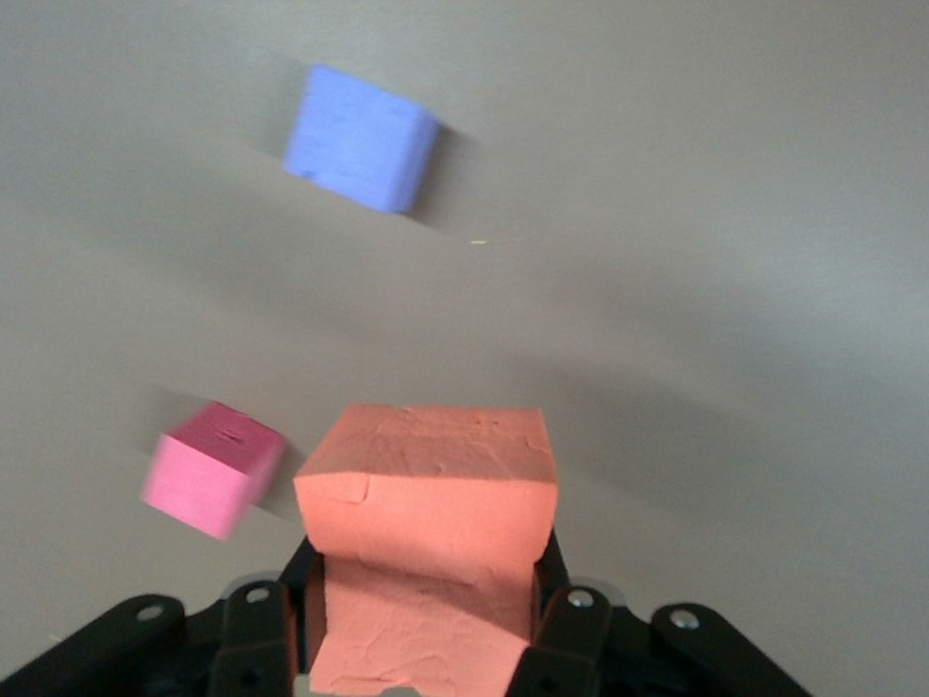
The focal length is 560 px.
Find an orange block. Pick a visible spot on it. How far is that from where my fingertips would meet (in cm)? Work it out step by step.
Where the fingertips would meet: at (433, 567), depth ~ 16.4 cm
Orange block: at (427, 501), depth ~ 12.8 cm
Ahead = object depth - fingertip depth = 12.8 - 16.4 = -3.6 cm
Right of the fingertips ~ 0.1 cm
Down from the fingertips ~ -2.9 cm
Straight-line distance = sqrt(ahead**2 + right**2 + down**2) = sqrt((-3.6)**2 + 0.1**2 + (-2.9)**2) = 4.6 cm
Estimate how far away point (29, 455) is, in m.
0.456
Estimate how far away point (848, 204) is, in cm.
33.3
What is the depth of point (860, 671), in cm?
42.9
